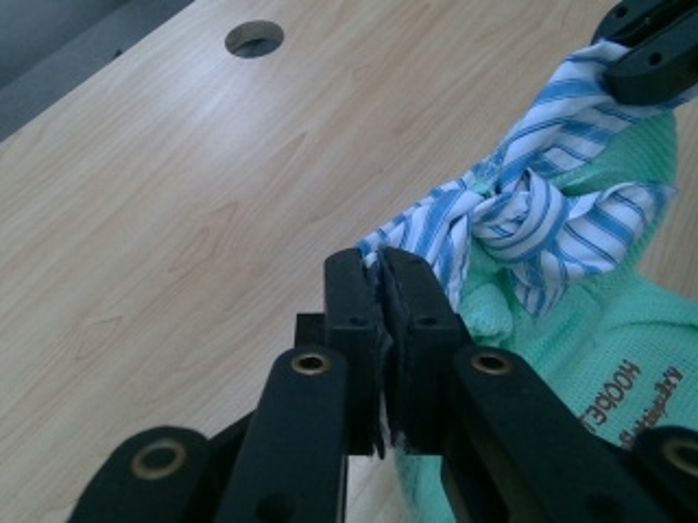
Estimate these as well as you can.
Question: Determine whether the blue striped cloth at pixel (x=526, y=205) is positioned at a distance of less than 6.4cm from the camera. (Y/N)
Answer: N.

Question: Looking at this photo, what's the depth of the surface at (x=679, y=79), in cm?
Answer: 12.6cm.

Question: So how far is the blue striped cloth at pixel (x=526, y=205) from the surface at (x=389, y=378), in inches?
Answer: 2.1in.

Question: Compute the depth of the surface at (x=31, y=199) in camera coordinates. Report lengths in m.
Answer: 0.306m.

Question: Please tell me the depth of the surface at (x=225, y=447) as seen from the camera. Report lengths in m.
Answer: 0.063m.

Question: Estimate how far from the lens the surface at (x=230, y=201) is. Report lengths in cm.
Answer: 30.1cm.

